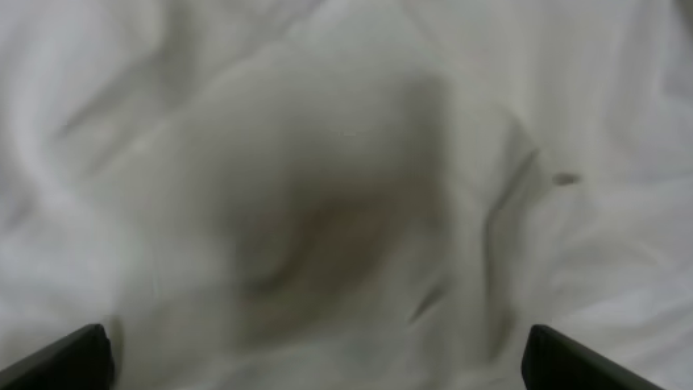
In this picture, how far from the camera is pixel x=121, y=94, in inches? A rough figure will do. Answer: It's roughly 4 inches from the lens.
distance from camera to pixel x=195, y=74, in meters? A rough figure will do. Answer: Close to 0.09 meters.
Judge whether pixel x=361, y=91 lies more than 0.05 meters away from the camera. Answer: Yes.
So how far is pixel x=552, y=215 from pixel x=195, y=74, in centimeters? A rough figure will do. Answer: Roughly 13 centimeters.
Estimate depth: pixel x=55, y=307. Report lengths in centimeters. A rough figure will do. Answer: Maybe 10 centimeters.
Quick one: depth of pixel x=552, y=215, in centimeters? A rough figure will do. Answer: 15 centimeters or so.
